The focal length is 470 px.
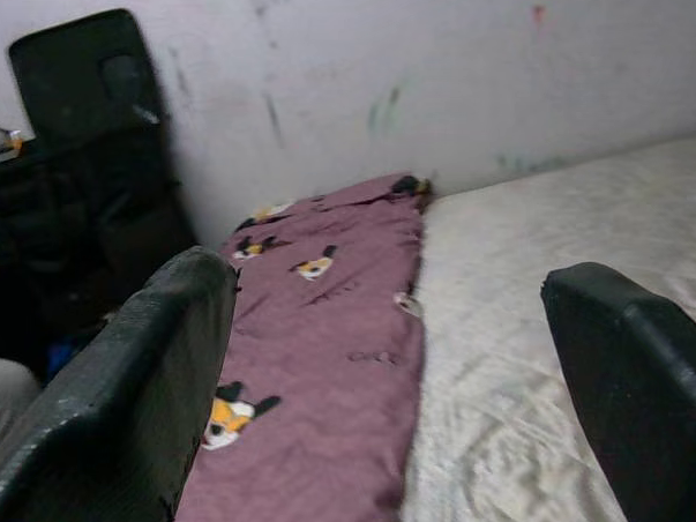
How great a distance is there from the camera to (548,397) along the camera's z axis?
1.872 feet

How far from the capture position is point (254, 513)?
1.758 feet

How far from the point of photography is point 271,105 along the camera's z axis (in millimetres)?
1354

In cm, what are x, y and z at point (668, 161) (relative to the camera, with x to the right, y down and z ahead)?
(74.9, -23.3, 106.8)

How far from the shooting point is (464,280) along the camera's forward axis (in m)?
0.887

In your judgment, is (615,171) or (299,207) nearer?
(615,171)

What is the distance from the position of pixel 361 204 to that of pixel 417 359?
26.12 inches

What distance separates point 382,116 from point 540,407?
37.72 inches

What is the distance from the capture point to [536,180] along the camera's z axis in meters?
1.220

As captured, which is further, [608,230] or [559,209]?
[559,209]

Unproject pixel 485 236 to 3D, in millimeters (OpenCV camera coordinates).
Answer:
(304, -54, 1023)

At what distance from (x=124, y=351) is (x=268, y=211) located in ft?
4.600

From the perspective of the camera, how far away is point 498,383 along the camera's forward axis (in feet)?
2.036

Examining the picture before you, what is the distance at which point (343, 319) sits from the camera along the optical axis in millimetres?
847

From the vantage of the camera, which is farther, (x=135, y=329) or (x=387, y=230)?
(x=387, y=230)

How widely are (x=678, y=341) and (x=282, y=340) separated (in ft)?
2.708

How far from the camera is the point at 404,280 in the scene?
910mm
